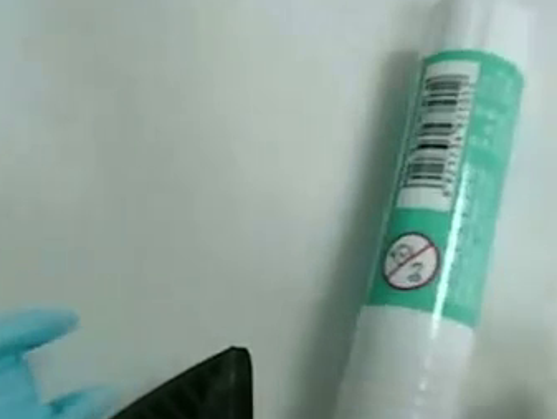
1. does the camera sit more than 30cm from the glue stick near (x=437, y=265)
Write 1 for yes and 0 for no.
0
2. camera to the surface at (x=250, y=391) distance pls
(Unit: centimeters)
It's about 12.5cm away.
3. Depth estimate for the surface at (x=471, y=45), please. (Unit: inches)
About 6.4in from the camera.
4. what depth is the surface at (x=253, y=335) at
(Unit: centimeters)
Maybe 15.6cm.
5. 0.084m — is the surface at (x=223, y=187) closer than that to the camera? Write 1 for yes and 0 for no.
0
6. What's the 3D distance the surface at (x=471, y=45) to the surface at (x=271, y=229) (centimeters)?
It comes to 5.9cm.
